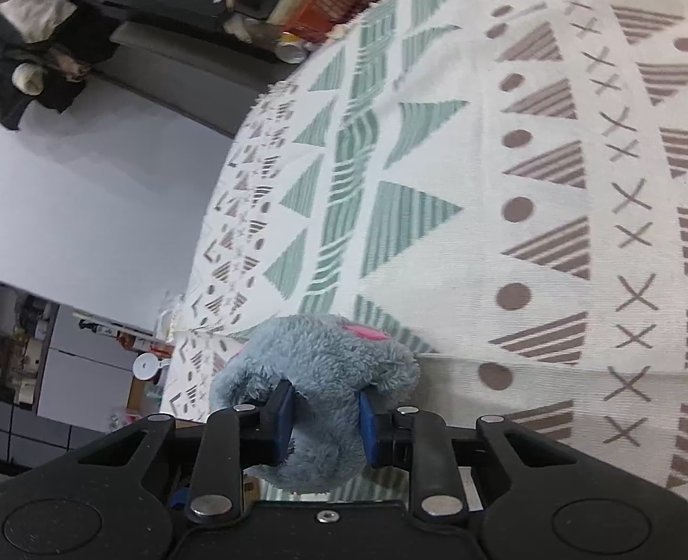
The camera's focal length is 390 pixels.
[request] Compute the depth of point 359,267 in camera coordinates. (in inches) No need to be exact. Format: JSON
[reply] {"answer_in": 10}
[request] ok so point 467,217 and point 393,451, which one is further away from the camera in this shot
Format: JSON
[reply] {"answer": "point 467,217"}
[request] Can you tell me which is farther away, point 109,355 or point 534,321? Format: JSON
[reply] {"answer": "point 109,355"}
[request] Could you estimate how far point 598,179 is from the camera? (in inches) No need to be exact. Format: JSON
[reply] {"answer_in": 6}
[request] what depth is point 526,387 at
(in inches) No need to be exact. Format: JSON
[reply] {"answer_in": 6}
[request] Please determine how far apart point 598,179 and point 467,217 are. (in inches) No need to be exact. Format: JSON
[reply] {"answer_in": 3}
